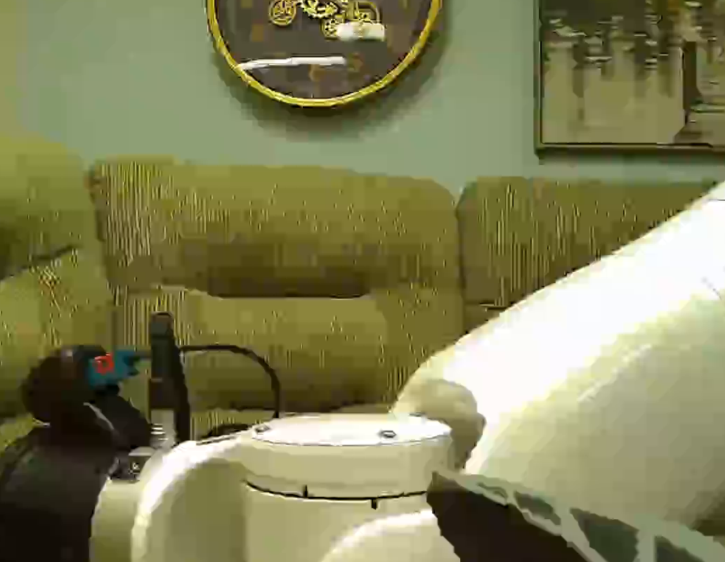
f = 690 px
**Question:** Checking: how far is point (287, 140) from my camera right now, in metres? Format: JSON
**Answer:** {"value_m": 1.79}

**Question:** How far from the camera would you say point (708, 142) is, in metres? Format: JSON
**Answer:** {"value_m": 1.68}

**Question:** Point (282, 363) to point (239, 48), how far, in metres? Format: JSON
**Answer:** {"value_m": 0.97}

**Question:** Can you tell how far point (12, 183) is from the camera, in metres? Format: JSON
**Answer:** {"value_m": 0.97}

**Question:** Could you estimate how far point (344, 132) is from the camera, in metres? Format: JSON
**Answer:** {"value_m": 1.78}

